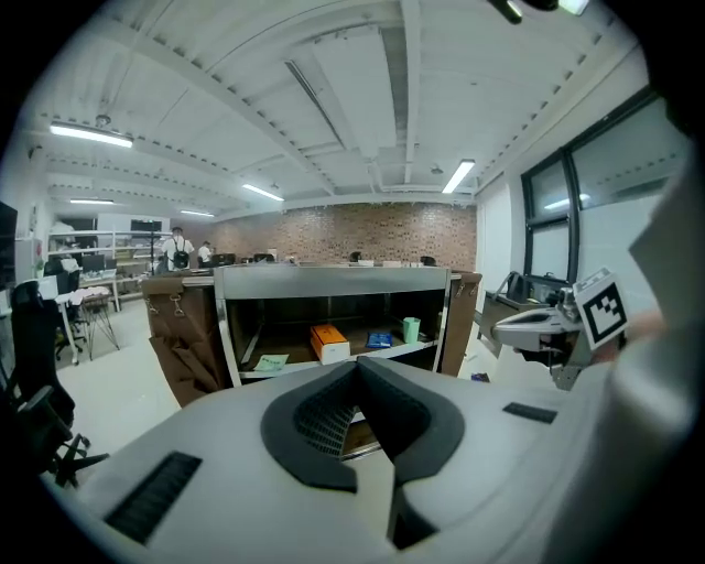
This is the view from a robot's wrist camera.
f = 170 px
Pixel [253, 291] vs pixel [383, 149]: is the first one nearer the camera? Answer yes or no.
yes
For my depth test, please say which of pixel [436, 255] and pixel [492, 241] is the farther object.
Pixel [436, 255] is the more distant one.
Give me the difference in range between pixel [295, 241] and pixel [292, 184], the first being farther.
0.74 m farther.
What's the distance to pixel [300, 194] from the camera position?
Maybe 4.07 m.
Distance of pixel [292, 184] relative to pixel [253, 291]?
They're about 4.17 m apart.
